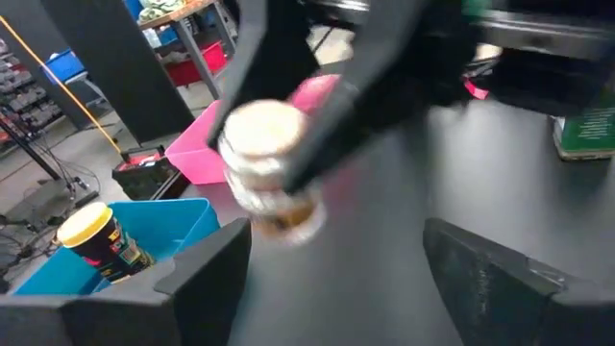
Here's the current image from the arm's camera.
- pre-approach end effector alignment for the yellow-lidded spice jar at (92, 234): Left: 22cm / down: 10cm
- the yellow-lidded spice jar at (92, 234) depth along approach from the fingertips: 16cm
